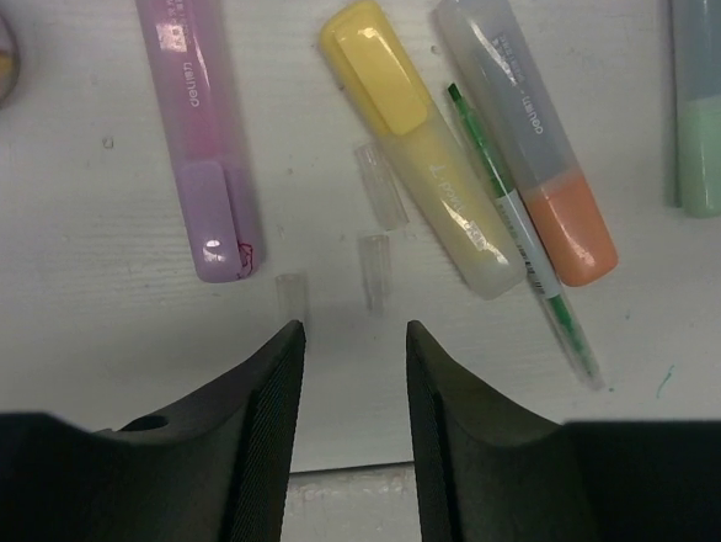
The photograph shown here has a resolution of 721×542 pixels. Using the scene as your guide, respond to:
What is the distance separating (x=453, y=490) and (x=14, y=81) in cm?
18.9

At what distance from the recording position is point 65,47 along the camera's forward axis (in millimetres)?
166

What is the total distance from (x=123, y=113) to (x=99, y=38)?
0.025 metres

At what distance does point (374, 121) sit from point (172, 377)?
13.0cm

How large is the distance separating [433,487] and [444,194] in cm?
11.4

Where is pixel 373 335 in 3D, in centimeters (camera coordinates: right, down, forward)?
(0.5, 2.7, 20.0)

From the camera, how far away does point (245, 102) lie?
174 millimetres

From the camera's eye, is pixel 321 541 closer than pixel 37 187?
No

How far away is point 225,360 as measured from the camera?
7.82 inches

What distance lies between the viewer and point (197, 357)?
198 mm

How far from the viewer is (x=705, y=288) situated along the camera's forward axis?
0.675 ft

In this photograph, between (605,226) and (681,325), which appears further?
(681,325)

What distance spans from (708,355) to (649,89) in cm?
12.4

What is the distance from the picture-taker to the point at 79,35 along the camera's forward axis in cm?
16.5

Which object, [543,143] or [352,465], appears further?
[352,465]

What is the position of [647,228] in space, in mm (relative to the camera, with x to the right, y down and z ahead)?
(121, -18, 197)

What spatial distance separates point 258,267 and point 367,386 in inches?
2.71

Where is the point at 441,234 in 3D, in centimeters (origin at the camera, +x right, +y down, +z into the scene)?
(3.1, -1.4, 18.4)

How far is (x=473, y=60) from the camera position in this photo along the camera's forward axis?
6.56 inches

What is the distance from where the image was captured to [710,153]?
0.174 metres

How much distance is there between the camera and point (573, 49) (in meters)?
0.177
